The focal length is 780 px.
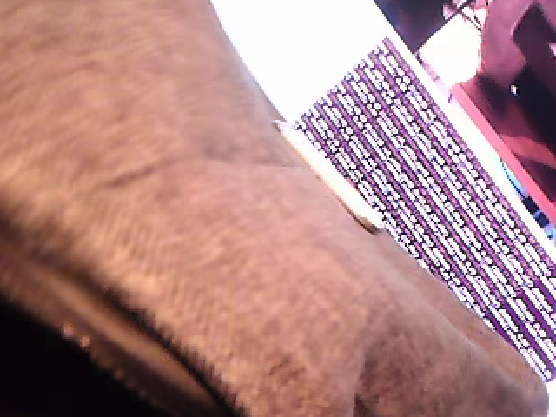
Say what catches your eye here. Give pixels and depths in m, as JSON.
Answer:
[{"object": "lit monitor", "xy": [487, 167], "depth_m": 0.566}]

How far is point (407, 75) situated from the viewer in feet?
1.914

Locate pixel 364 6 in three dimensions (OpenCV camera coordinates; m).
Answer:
(0.064, -0.149, 0.590)

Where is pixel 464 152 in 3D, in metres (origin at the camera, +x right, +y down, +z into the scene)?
(0.136, -0.041, 0.572)

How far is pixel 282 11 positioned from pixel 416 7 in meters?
0.110

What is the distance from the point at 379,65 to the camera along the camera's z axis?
59.3 centimetres

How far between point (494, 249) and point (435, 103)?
0.116 metres

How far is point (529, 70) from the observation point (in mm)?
540

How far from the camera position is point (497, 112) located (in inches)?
21.86

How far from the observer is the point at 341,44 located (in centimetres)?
60.4

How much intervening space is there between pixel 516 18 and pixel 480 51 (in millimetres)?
32

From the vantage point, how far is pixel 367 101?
1.978ft

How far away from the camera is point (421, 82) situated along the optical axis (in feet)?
1.899

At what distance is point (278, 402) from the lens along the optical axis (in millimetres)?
102
